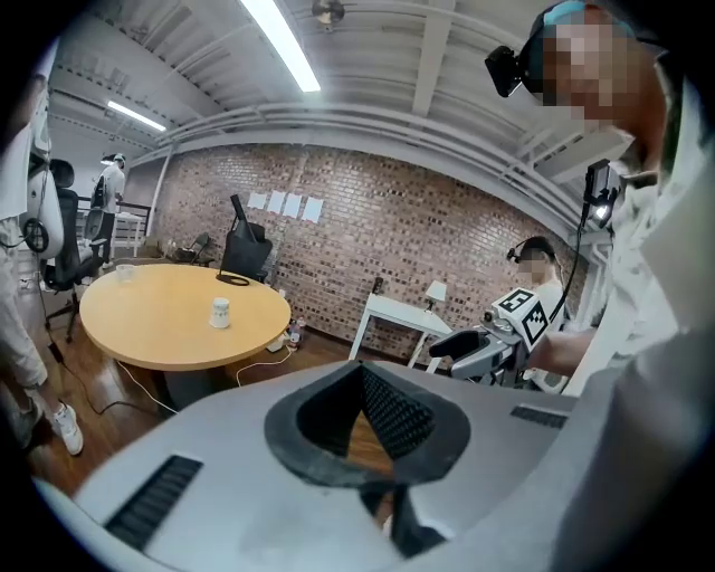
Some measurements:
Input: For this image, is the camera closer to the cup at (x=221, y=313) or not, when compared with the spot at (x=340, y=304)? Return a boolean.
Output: True
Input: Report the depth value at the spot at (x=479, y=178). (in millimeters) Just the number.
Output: 1640
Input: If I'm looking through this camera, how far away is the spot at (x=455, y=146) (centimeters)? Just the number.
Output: 136
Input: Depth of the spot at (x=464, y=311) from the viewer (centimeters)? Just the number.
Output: 187
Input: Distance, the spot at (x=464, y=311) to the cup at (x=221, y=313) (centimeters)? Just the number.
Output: 226
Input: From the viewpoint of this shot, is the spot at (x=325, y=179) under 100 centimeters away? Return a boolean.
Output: False
